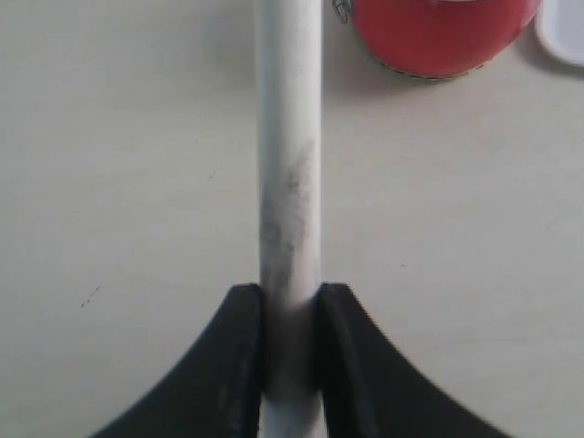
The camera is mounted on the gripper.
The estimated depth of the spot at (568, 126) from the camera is thirty-eight centimetres.
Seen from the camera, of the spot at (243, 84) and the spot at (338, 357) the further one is the spot at (243, 84).
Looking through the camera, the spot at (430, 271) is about thirty-six centimetres away.
